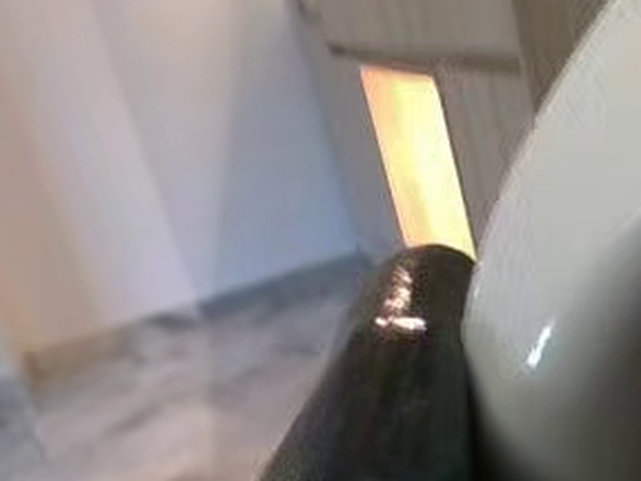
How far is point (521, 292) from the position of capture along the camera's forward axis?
0.204 feet

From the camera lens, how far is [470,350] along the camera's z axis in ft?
0.217

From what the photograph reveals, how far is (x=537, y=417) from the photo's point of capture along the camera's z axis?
6.2 centimetres

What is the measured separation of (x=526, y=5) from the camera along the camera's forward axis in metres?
0.910

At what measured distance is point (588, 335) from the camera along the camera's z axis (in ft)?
0.190

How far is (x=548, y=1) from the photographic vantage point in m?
0.910

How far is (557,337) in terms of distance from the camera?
59 millimetres

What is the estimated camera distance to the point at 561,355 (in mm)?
59

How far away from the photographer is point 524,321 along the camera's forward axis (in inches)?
2.43
